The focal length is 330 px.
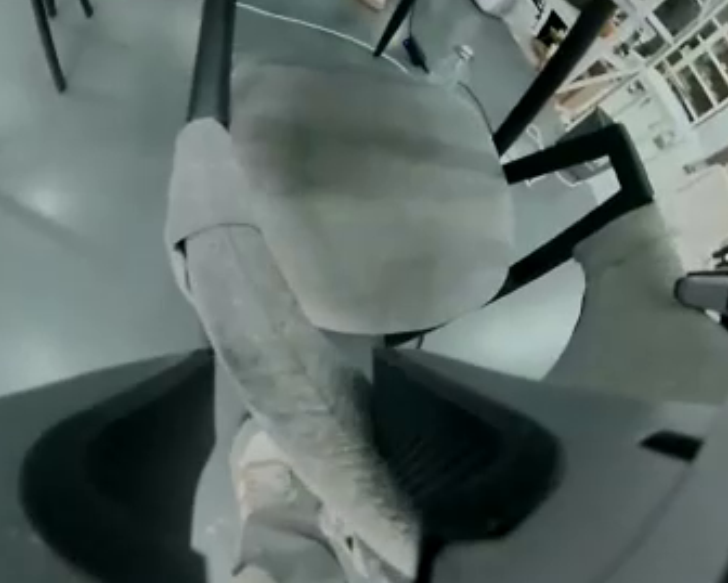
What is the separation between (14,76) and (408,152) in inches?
41.45

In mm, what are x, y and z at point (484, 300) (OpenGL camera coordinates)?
(153, -15, -426)

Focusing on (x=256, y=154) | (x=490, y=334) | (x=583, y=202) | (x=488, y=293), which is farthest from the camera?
(x=583, y=202)

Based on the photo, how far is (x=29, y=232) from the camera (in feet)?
1.568

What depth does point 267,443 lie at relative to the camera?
652 millimetres

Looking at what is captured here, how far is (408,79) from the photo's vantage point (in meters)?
0.414

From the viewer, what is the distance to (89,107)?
0.545m

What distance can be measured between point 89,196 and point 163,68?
436 millimetres

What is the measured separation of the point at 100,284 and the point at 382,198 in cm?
60.4

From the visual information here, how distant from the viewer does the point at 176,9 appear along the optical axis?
67.1 centimetres

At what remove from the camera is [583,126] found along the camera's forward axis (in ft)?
4.096

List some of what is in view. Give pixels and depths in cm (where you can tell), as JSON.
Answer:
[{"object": "grey upholstered chair", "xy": [367, 191], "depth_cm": 35.5}, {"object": "backrest", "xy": [291, 378]}]

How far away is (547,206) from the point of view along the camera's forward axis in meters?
1.287

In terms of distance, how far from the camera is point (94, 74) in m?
0.549

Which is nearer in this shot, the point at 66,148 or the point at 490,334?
the point at 66,148

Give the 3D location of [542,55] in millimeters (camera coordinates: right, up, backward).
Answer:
(1424, 1615, -1913)

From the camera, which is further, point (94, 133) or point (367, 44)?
point (367, 44)

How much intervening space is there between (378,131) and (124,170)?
2.027 ft
